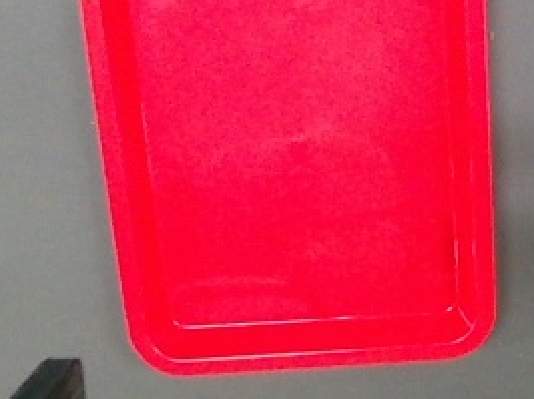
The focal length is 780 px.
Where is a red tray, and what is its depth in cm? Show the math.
Location: (290, 45)
Endpoints: (102, 144), (489, 118)
Span in pixels = √((489 - 102)² + (144 - 118)²) = 388 px
Actual span ≈ 26.6 cm
Distance = focal length · actual span / span in pixels = 780 · 26.6 / 388 = 53.5 cm
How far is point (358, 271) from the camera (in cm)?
57.6
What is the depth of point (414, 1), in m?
0.535
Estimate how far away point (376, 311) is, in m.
0.583
